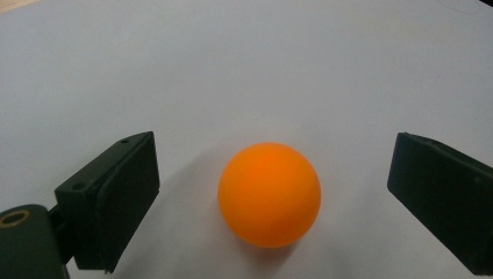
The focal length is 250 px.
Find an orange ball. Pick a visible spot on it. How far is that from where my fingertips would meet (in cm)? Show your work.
Where the fingertips would meet: at (269, 144), depth ≈ 11.2 cm
Orange ball: at (269, 184), depth ≈ 8.6 cm
Forward = object depth - fingertip depth = 8.6 - 11.2 = -2.6 cm
Right of the fingertips ≈ -0.2 cm
Down from the fingertips ≈ 1.3 cm
Total distance = √(forward² + right² + down²) = √((-2.6)² + (-0.2)² + 1.3²) = 2.9 cm
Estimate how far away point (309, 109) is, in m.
0.15
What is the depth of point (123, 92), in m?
0.14
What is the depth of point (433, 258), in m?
0.12
